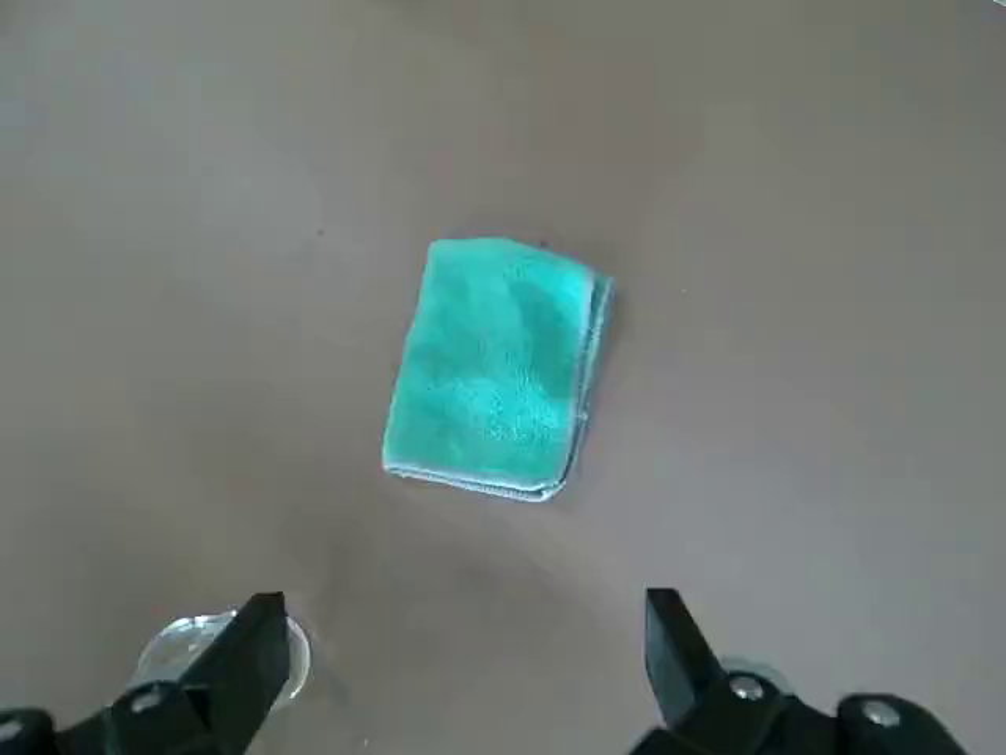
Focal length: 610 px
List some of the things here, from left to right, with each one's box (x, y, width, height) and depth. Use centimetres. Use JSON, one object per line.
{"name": "clear plastic cup", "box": [130, 610, 181, 99], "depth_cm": 31.0}
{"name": "teal folded cloth", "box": [382, 238, 231, 264], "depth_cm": 35.6}

